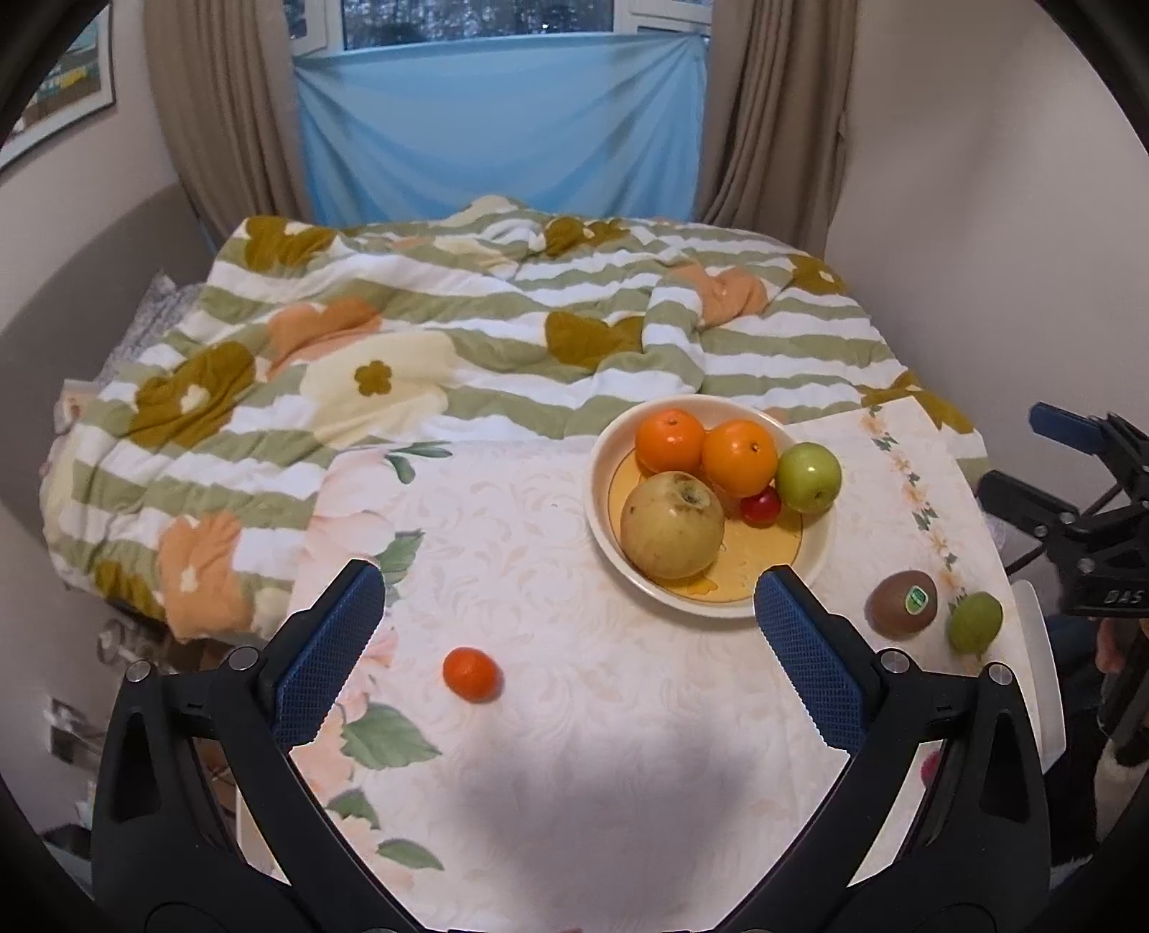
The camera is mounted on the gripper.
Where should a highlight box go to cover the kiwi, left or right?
right
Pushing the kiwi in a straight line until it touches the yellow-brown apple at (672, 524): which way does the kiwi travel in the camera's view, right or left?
left
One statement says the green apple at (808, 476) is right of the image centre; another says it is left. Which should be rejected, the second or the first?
the second
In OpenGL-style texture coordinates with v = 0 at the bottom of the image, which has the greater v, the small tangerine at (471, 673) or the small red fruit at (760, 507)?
the small red fruit
